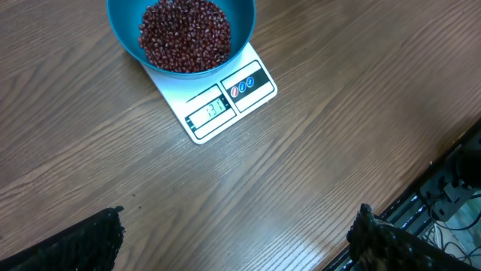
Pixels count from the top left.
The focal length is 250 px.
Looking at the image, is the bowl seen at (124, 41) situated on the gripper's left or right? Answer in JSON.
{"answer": "left"}
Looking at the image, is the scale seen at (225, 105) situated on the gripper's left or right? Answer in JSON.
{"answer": "left"}
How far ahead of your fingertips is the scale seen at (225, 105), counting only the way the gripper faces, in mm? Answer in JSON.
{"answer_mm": 273}
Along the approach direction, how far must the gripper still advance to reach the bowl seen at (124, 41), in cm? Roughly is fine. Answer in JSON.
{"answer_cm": 22}
